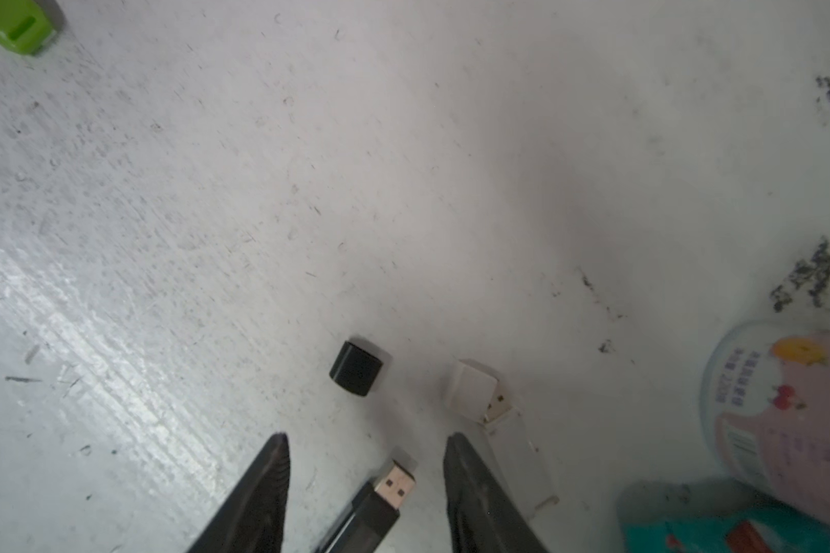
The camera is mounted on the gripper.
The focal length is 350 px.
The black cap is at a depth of 0.133 meters.
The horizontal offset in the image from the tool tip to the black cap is 0.005 meters left.
